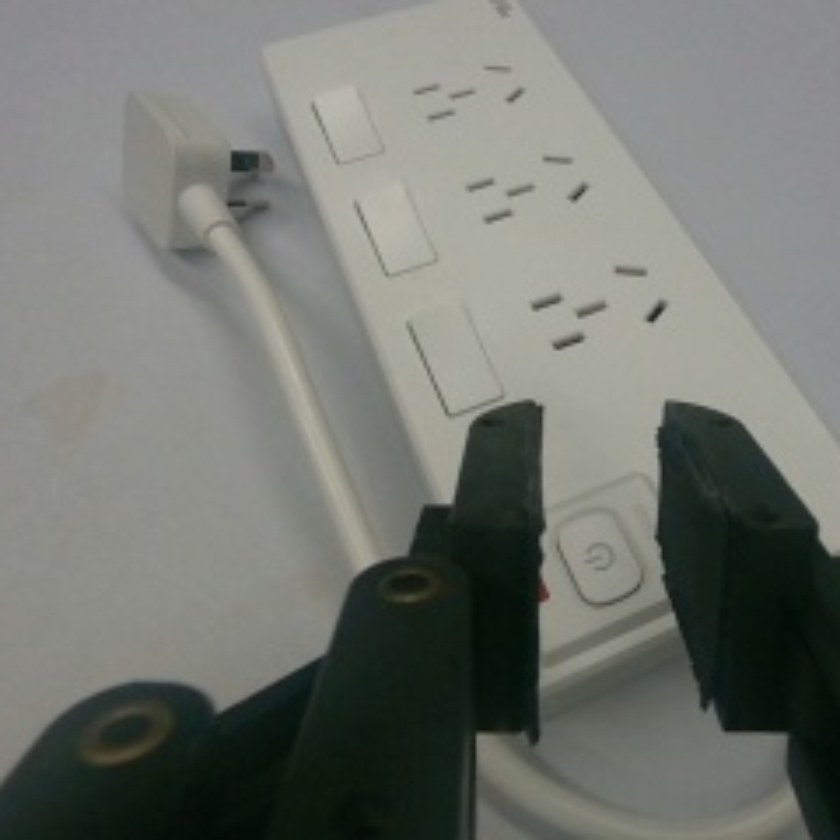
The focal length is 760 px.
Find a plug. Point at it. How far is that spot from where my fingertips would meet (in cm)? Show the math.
Where the fingertips would meet: pixel (594, 463), depth ≈ 11.2 cm
Plug: pixel (183, 155), depth ≈ 19.6 cm
Ahead = object depth − fingertip depth = 19.6 − 11.2 = 8.4 cm
Right of the fingertips ≈ -9.9 cm
Down from the fingertips ≈ -7.5 cm
Total distance = √(ahead² + right² + down²) = √(8.4² + (-9.9)² + (-7.5)²) = 15.0 cm
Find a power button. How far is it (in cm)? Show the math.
Pixel: (600, 558)
Edge pixels: (581, 517), (619, 600)
Size in pixels = √((619 − 581)² + (600 − 517)²) = 91 px
True size ≈ 1.8 cm
Depth = focal length × true size / size in pixels = 760 × 1.8 / 91 = 15.0 cm
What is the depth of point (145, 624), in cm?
16.9
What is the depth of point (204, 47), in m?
0.276
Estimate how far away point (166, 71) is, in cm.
26.9
